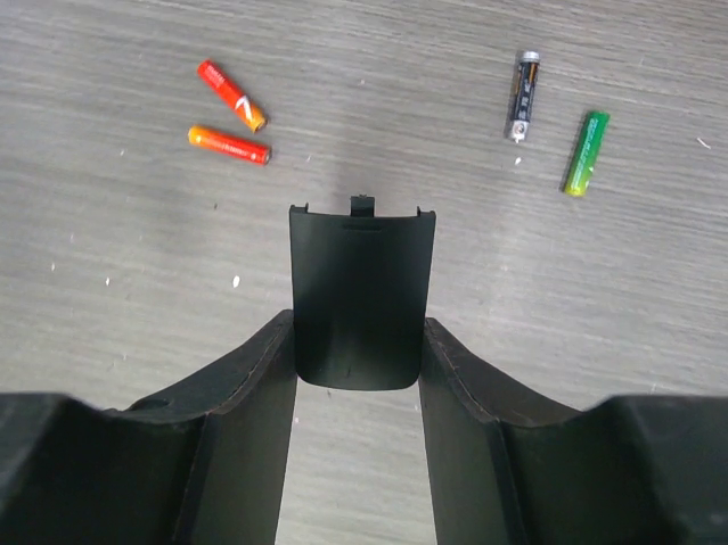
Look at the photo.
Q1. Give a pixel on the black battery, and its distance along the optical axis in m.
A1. (523, 95), 0.221 m

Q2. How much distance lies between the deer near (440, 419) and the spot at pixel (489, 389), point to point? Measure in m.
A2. Not visible

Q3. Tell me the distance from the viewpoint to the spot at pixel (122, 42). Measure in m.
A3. 0.235

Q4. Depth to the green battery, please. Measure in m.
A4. 0.226

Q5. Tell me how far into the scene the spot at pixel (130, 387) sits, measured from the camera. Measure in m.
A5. 0.284

